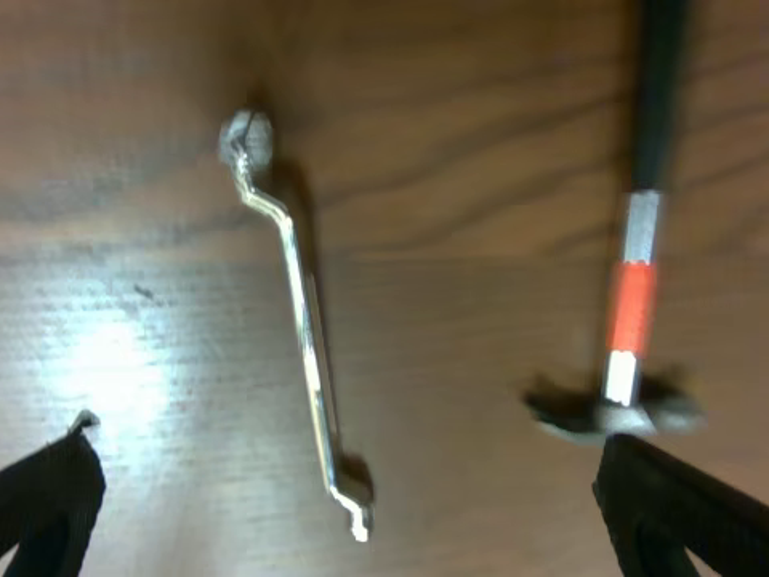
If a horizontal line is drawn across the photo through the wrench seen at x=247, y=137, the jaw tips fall below it.
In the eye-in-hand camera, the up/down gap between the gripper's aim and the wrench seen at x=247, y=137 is 48 mm up.
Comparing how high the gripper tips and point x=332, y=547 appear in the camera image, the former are higher.
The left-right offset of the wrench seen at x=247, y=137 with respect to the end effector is 29 mm left.
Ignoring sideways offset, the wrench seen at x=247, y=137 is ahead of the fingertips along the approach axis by 85 mm.
